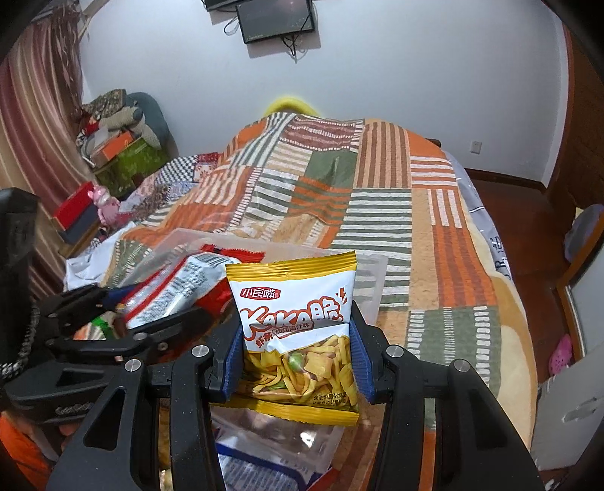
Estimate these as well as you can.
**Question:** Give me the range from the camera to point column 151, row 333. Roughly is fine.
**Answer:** Roughly 10 cm from the viewpoint.

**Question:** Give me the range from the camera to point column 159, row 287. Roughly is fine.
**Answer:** Roughly 14 cm from the viewpoint.

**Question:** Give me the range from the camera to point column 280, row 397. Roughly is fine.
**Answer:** Roughly 8 cm from the viewpoint.

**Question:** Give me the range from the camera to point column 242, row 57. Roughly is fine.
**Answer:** Roughly 100 cm from the viewpoint.

